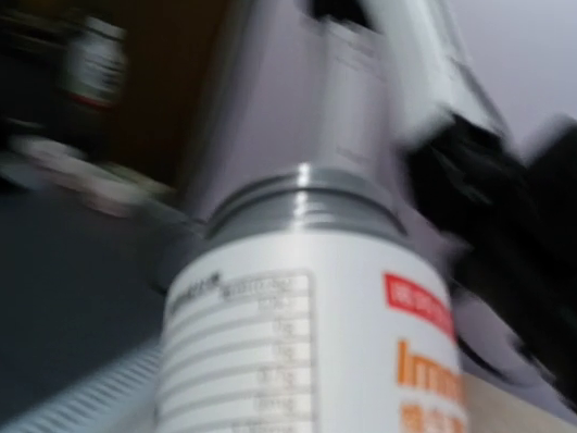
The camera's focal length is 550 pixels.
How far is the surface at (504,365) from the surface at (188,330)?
approximately 27.8in
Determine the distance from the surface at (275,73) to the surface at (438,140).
approximately 19.9in
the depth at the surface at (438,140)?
approximately 14.8in
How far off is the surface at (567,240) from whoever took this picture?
approximately 11.7in
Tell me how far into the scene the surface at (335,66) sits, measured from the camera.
approximately 20.4in
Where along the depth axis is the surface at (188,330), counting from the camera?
approximately 3.1in
